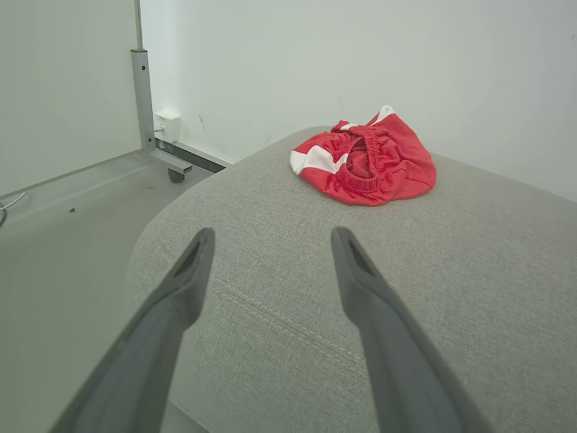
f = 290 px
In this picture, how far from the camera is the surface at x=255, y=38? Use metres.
0.791 m
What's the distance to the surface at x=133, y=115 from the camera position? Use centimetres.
84.0 cm
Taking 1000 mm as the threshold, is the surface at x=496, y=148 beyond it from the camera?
no
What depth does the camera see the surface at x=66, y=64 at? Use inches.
25.2 in
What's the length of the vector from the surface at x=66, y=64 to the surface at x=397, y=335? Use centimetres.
87.8 cm
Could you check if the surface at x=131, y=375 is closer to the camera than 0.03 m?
no
